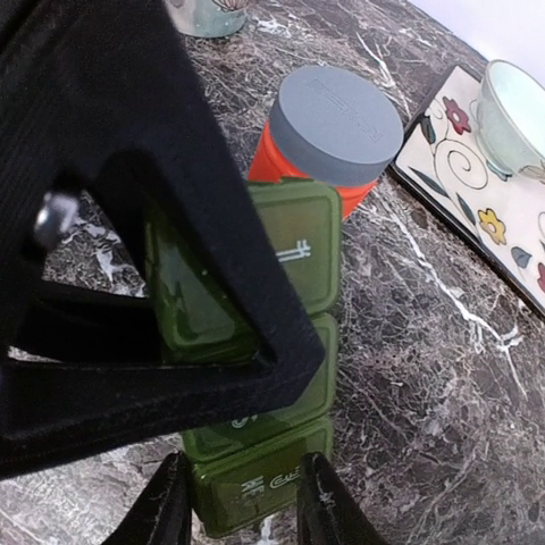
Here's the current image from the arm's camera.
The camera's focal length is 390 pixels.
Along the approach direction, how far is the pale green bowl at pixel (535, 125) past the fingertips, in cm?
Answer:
24.6 cm.
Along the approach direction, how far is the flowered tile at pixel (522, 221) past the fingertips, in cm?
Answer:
20.7 cm.
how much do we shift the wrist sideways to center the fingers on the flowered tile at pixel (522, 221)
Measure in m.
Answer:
Right by 0.241 m.
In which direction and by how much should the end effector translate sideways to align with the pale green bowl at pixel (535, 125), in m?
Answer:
Right by 0.270 m.
